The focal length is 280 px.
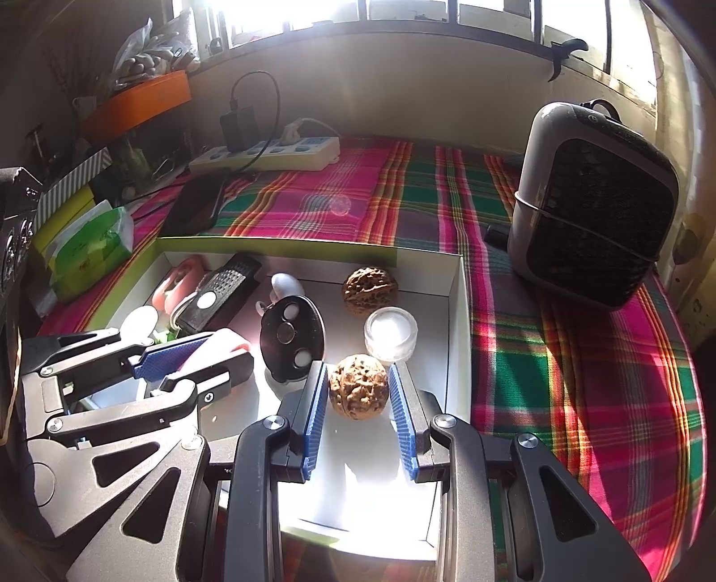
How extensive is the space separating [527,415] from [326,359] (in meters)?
0.116

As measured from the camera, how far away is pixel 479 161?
336mm

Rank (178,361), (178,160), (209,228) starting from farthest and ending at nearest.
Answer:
(178,160)
(209,228)
(178,361)

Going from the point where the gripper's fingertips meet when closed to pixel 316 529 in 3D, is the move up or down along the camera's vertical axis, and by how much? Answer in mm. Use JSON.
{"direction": "down", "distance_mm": 66}

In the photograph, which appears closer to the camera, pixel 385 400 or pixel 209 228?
pixel 385 400

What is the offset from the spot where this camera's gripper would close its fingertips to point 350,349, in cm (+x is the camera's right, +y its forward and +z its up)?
(-0.5, 2.1, 0.9)

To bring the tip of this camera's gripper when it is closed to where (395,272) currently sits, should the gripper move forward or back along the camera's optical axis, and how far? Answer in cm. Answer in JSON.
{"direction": "forward", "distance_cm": 3.4}

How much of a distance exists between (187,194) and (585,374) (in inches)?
18.00

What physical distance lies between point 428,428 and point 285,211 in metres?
0.239

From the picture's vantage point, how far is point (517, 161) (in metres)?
0.305

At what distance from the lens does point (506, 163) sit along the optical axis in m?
0.332

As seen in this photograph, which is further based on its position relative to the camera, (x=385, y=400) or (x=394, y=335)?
(x=394, y=335)

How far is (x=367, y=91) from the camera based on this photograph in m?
0.355

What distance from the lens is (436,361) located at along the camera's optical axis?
142mm

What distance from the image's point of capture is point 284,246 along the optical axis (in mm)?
167

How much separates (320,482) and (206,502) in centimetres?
6.6

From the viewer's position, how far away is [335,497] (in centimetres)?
10.1

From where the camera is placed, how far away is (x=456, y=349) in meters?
0.128

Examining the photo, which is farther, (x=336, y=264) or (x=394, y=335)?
(x=336, y=264)

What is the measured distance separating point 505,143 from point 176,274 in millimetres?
485

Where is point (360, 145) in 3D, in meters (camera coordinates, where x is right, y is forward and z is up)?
(0.007, 0.383, 0.242)

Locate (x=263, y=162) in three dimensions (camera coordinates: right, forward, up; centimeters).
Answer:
(-12.7, 32.9, 18.9)

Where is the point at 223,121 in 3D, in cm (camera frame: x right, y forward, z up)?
(-19.9, 31.3, 26.7)

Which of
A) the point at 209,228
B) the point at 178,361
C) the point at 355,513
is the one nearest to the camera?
the point at 355,513

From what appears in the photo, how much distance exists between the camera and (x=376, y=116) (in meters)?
0.385

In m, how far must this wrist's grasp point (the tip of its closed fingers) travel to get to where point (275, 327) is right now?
0.052

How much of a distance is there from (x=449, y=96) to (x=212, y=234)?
0.392m
